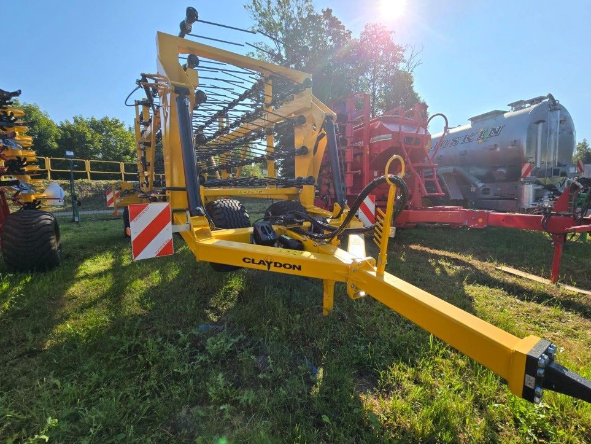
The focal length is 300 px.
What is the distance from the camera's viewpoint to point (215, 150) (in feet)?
14.0

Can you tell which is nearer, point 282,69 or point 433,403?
point 433,403

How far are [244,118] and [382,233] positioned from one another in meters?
3.42

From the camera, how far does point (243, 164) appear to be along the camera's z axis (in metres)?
4.99

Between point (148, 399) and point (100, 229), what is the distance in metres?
7.66

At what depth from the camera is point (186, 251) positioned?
16.7ft

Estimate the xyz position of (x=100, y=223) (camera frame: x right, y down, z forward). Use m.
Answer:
(-6.08, 0.03, 9.64)

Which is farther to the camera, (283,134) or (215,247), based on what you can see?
(283,134)

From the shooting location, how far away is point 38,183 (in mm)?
4600

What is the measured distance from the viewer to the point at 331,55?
753 inches

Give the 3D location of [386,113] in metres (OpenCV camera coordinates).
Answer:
(2.05, -2.43, 6.70)

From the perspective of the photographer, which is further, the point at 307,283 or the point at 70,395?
the point at 307,283

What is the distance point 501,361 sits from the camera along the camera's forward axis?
3.98 feet

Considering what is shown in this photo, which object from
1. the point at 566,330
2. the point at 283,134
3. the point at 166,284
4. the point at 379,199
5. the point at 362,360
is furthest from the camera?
the point at 379,199

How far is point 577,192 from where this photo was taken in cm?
376

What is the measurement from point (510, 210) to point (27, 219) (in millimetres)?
9736

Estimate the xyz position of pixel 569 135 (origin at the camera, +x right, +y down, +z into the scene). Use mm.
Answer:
(7312, -2307, 7864)

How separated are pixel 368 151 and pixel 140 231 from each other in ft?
15.8

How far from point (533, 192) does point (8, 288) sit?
1022cm

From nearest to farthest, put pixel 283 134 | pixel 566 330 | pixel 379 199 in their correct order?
pixel 566 330 → pixel 283 134 → pixel 379 199

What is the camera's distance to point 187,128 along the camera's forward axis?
9.04 feet

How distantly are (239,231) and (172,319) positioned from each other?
980mm

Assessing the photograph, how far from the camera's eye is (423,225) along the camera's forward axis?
6993 millimetres
